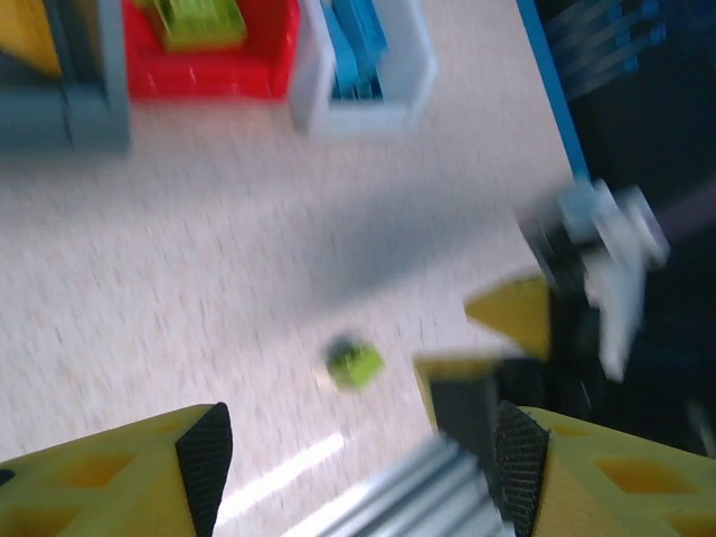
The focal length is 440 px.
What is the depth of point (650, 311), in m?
0.659
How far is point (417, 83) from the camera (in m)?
0.390
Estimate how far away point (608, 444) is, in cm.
7.0
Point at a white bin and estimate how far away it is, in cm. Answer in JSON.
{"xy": [408, 66], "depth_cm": 39.3}
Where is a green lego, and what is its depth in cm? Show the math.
Pixel: (187, 25)
Edges: (152, 25), (245, 25)
Size in the image = 245 - 152 = 93 px
Actual size ~ 6.7 cm
Depth = focal length * actual size / size in the image = 440 * 6.7 / 93 = 31.7 cm
